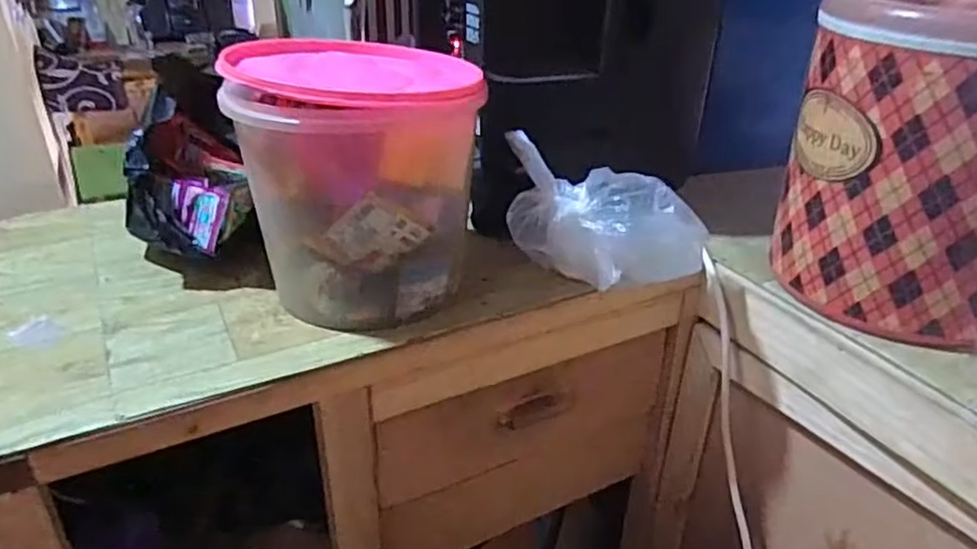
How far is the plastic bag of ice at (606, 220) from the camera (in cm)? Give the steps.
Opposite edges: (512, 202), (702, 268)
Real size ≈ 22.4 cm
Apparent size = √((702 − 512)² + (268 − 202)²) = 201 px
Focal length ≈ 700 px
Depth = focal length × real size ÷ apparent size = 700 × 22.4 ÷ 201 = 78.0 cm
